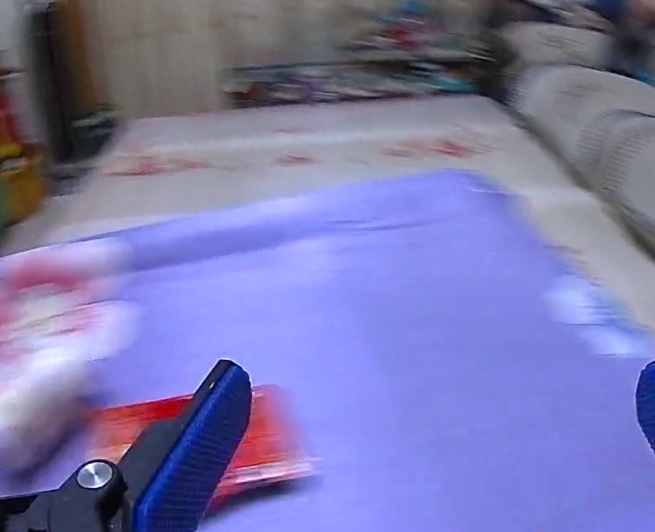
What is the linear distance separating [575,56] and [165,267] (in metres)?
1.950

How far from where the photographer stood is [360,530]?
0.219 meters

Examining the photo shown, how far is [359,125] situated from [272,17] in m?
0.977

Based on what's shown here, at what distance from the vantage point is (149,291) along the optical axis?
1.208ft

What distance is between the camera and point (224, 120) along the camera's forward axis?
7.395ft

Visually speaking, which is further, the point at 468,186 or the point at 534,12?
the point at 534,12

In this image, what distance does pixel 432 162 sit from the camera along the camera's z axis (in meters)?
1.720

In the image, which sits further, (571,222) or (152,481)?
(571,222)

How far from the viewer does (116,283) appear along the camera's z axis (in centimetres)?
37.0

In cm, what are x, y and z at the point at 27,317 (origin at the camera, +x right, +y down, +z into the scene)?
(-23.6, 4.3, 34.8)

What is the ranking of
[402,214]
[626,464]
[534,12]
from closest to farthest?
[626,464]
[402,214]
[534,12]

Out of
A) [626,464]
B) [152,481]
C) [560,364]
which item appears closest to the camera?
[152,481]

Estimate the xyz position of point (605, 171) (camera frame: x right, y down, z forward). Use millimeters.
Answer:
(814, -277, 1333)

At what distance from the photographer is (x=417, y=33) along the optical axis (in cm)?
244.8

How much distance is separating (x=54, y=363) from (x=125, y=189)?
163.4 centimetres

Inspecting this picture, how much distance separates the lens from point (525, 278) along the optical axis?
0.352 metres

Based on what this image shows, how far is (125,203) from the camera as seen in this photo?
65.63 inches

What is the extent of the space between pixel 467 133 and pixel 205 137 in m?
1.094

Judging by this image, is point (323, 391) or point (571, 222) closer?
point (323, 391)

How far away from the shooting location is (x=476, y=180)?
44.4 cm

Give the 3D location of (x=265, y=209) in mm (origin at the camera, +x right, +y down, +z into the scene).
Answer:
(-51, -44, 412)

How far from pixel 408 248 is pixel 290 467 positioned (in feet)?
0.662

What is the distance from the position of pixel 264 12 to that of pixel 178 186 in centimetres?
130.8
